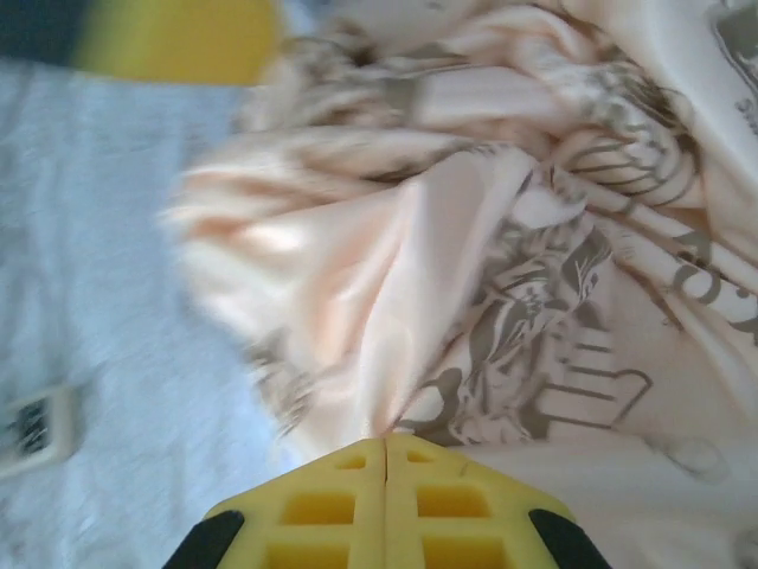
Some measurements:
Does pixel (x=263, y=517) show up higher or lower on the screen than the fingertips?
Lower.
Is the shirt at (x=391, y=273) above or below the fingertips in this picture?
Above.
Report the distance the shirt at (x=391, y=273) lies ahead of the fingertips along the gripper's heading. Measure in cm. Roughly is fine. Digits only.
3
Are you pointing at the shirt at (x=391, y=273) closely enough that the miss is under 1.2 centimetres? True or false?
False.
